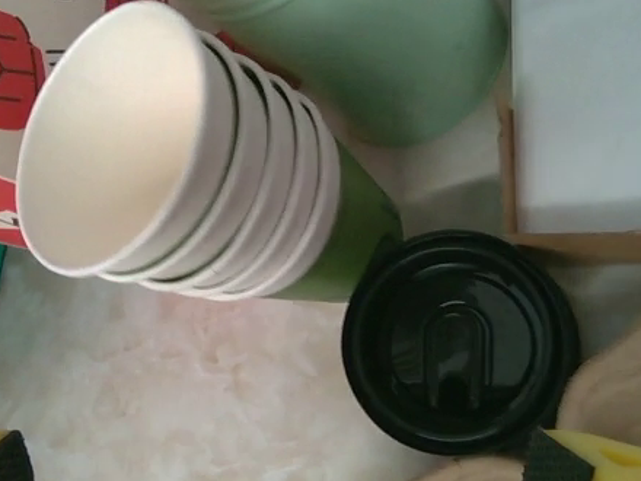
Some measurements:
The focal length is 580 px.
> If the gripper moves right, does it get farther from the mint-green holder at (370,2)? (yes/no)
no
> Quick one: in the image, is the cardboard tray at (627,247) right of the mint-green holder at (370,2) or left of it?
right
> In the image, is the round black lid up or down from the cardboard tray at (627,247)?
down
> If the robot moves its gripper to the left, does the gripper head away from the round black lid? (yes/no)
yes
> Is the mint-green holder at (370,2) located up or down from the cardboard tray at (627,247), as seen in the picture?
up
